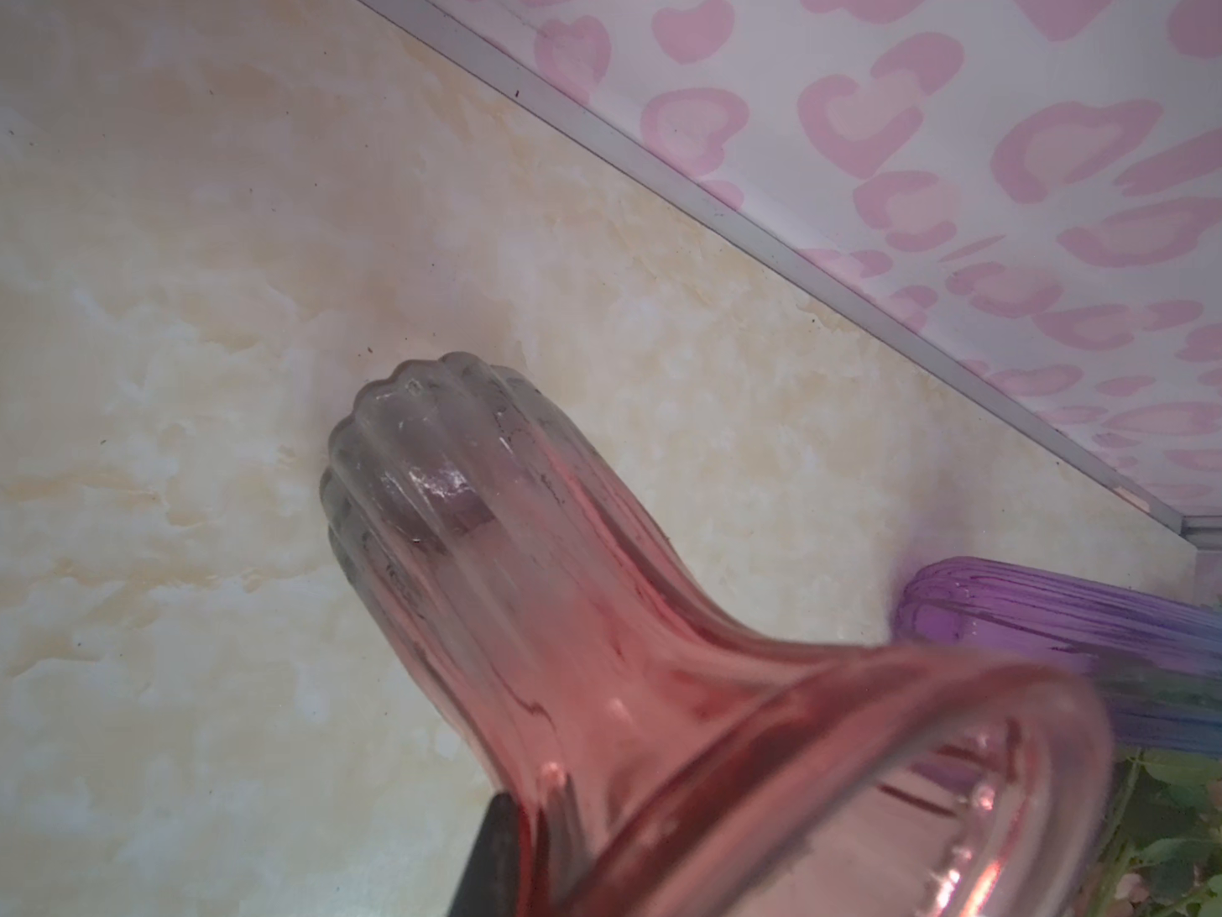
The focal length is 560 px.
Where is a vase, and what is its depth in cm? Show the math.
Pixel: (1208, 704)
Endpoints: (1122, 741), (1156, 597)
Size in the image = √((1156 - 1122)² + (741 - 597)²) = 148 px
Actual size ≈ 8.0 cm
Depth = focal length × actual size / size in the image = 560 × 8.0 / 148 = 30.3 cm
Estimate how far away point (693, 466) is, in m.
0.334
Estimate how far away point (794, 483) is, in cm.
36.9
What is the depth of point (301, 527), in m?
0.244
